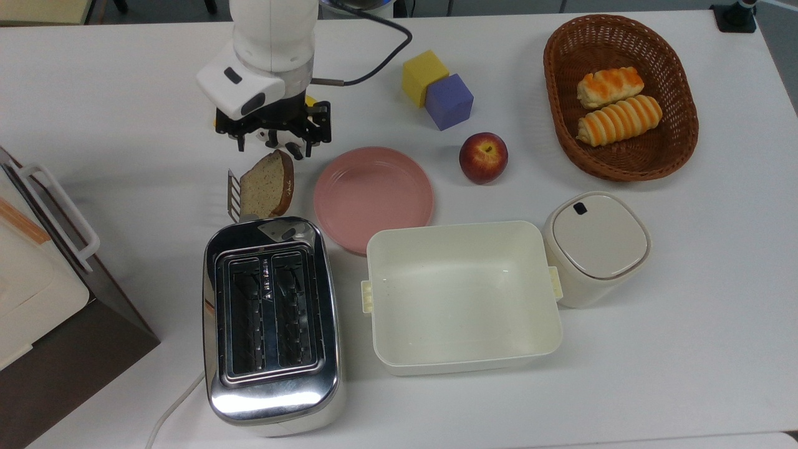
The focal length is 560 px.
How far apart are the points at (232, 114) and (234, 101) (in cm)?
1.3
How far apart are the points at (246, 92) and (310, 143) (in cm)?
18.5
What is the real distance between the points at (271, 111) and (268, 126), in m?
0.074
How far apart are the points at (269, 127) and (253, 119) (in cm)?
2.6
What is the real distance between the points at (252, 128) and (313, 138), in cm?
8.3
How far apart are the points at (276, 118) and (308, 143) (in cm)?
10.2
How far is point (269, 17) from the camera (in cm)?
52.4
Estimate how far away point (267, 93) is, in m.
0.608
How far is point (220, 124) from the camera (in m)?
0.726
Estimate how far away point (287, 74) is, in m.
0.599
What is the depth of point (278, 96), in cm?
62.3
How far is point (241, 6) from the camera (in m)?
0.524
